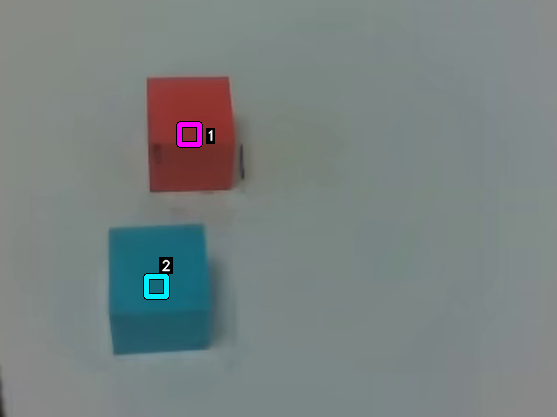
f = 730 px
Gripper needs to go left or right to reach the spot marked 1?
left
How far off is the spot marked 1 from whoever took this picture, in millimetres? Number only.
384
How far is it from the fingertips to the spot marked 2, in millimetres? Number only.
229
